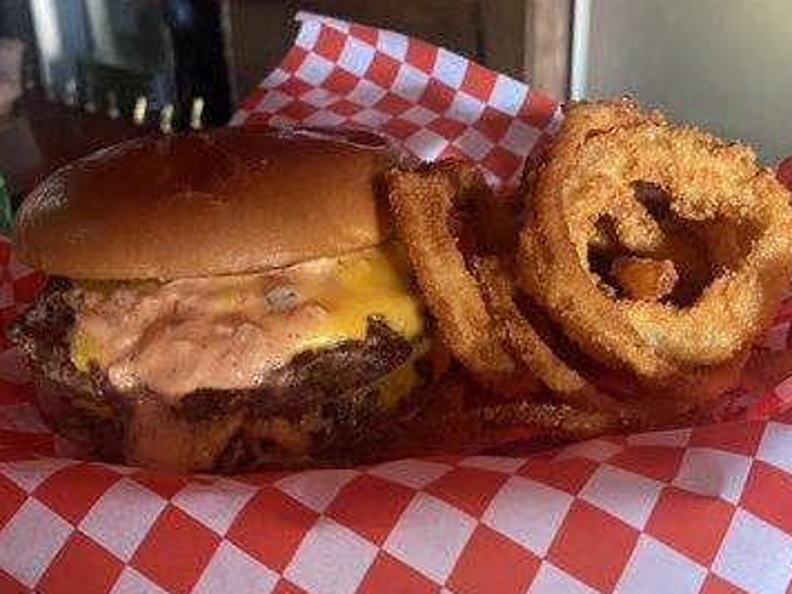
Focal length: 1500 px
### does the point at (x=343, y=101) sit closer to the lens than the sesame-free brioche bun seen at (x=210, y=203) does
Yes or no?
no

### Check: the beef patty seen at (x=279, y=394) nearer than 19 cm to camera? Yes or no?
no

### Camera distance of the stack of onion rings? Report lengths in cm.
roughly 43.1 cm

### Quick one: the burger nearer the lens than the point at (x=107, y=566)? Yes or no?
no

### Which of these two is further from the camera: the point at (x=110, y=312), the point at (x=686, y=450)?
the point at (x=110, y=312)

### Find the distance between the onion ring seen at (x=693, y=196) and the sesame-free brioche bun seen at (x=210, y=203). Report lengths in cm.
roughly 14.0 cm

